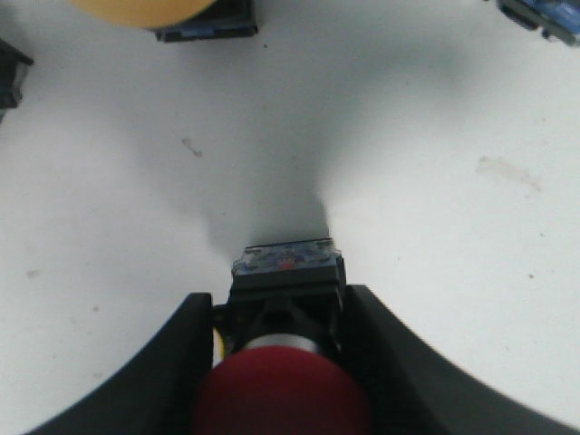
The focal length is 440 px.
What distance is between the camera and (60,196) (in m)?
0.169

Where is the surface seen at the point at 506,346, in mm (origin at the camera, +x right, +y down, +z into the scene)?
(89, 62, 185)

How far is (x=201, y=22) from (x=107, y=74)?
0.053 metres

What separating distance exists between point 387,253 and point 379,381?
9.7cm

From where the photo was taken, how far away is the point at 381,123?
160 mm

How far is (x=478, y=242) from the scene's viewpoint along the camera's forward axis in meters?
0.172

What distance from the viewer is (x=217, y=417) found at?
0.080 meters

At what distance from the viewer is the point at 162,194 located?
169mm

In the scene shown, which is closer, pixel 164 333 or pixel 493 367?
pixel 164 333

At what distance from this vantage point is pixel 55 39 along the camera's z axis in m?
0.153

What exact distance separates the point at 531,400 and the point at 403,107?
0.460ft

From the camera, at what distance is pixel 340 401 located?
8.0cm

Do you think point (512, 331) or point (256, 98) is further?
point (512, 331)

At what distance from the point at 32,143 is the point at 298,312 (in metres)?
0.124

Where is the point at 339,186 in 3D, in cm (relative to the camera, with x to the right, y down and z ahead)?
(1.8, -0.4, 16.7)

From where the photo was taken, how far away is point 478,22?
14.9 centimetres

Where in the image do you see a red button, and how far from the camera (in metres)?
[280,394], 0.080 metres

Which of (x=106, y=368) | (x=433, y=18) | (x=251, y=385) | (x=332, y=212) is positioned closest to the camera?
(x=251, y=385)
